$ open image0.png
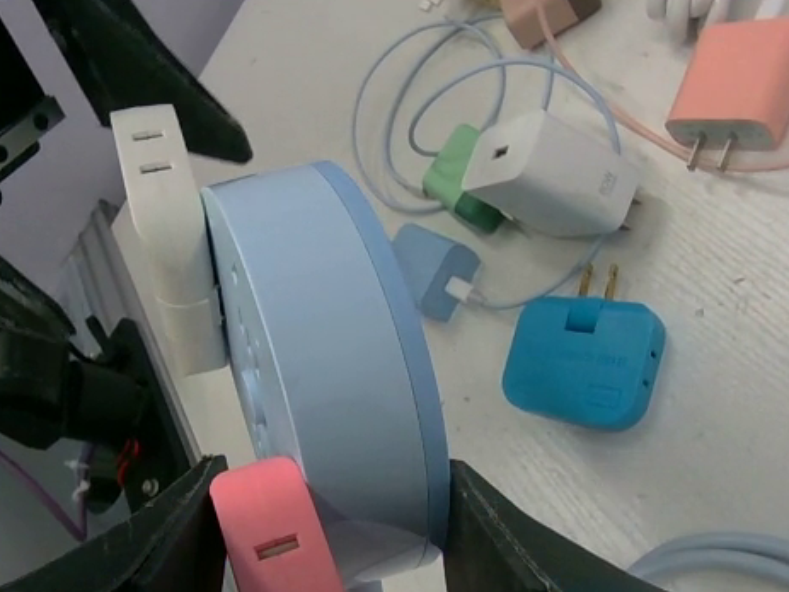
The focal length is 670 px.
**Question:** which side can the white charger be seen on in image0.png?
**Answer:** right

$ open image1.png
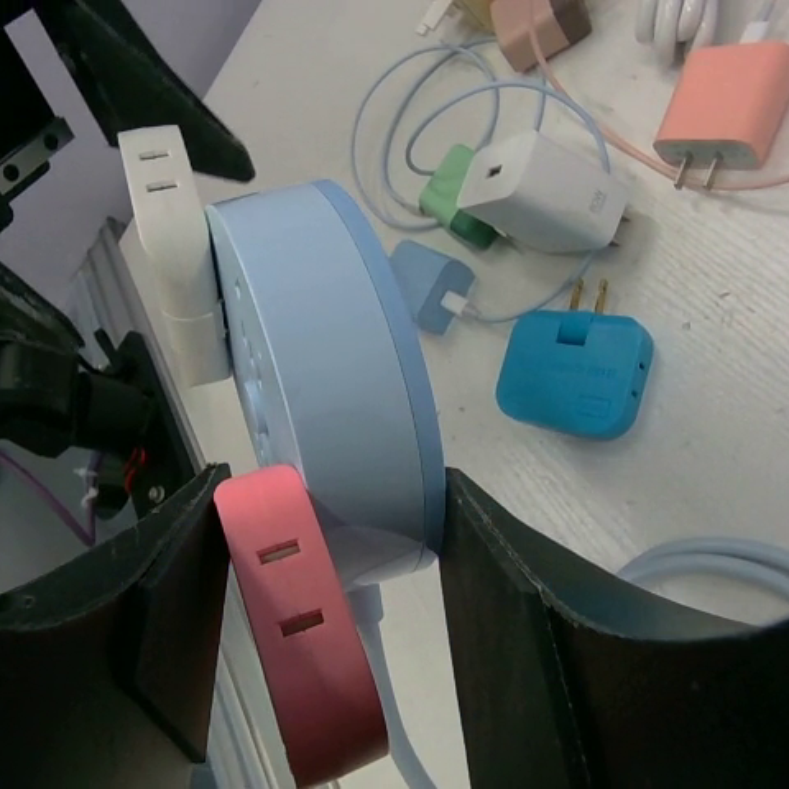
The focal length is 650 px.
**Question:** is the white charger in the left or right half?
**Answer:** right

